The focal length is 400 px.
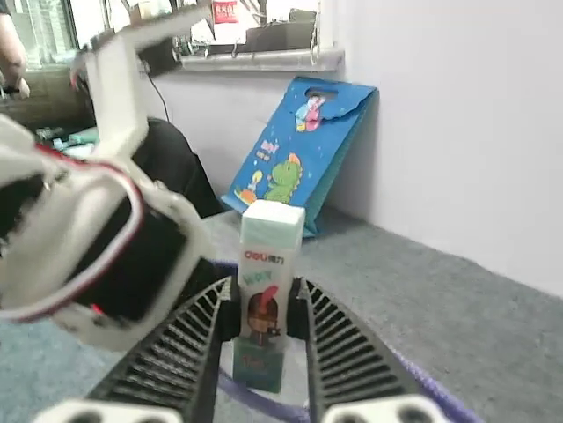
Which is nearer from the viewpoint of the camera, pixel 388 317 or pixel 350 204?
pixel 388 317

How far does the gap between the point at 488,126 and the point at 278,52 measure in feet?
1.337

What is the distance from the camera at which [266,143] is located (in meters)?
0.670

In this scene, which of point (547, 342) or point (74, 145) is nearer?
point (547, 342)

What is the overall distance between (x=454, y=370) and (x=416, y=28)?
0.404m

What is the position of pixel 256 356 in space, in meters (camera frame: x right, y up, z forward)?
(-0.011, -0.047, 0.130)

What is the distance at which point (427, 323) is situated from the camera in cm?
40.1

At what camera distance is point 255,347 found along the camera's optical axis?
129 millimetres

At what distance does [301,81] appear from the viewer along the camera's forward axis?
673 mm

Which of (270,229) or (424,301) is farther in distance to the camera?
(424,301)

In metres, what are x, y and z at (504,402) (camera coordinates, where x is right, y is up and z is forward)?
(0.171, -0.151, 0.316)

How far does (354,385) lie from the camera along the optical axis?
8.3 cm

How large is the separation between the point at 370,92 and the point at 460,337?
1.156 ft

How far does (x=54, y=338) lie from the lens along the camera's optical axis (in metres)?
0.402

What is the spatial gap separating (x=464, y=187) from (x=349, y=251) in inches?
6.56

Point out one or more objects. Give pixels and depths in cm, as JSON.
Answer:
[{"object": "blue gift bag", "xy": [299, 150], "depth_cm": 61.2}, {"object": "eraser box", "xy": [265, 292], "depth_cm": 12.3}]

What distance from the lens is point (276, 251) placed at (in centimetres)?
11.8

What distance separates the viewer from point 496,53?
0.436 meters
